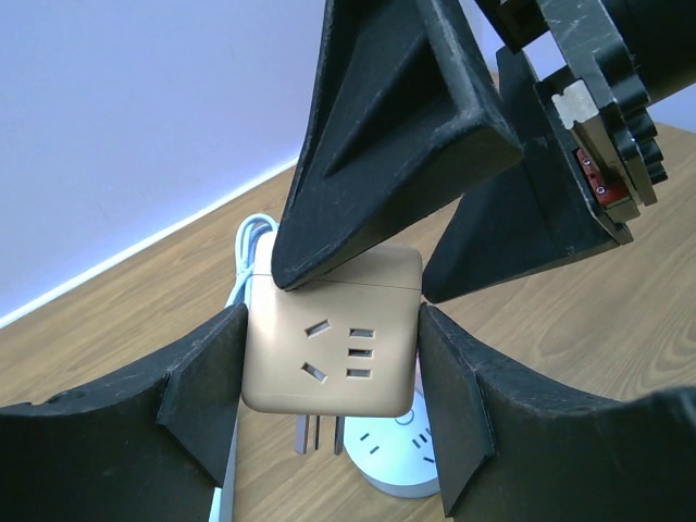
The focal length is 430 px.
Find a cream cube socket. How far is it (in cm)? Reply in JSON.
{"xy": [332, 342], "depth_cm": 13.2}
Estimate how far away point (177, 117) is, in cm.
54.5
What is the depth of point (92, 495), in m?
0.062
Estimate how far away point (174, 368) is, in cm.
9.0
